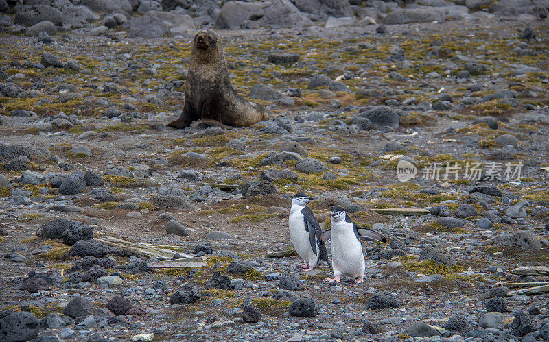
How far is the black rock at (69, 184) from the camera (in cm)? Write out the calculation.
Edges: (58, 188), (81, 188)
Physical size ≈ 32.0 cm
Size in the image = 81 − 58 = 23 px
Focal length ≈ 1140 px
Depth = focal length × physical size ÷ size in the image = 1140 × 32.0 ÷ 23 = 1586.1 cm
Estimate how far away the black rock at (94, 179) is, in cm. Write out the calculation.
Edges: (83, 178), (102, 178)
Physical size ≈ 28.6 cm
Size in the image = 102 − 83 = 19 px
Depth = focal length × physical size ÷ size in the image = 1140 × 28.6 ÷ 19 = 1716.0 cm
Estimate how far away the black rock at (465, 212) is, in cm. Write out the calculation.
Edges: (454, 214), (476, 209)
Physical size ≈ 31.4 cm
Size in the image = √((476 − 454)² + (214 − 209)²) = 23 px
Depth = focal length × physical size ÷ size in the image = 1140 × 31.4 ÷ 23 = 1556.3 cm
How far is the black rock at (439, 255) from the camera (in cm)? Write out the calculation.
Edges: (421, 252), (454, 261)
Physical size ≈ 36.3 cm
Size in the image = √((454 − 421)² + (261 − 252)²) = 34 px
Depth = focal length × physical size ÷ size in the image = 1140 × 36.3 ÷ 34 = 1217.1 cm
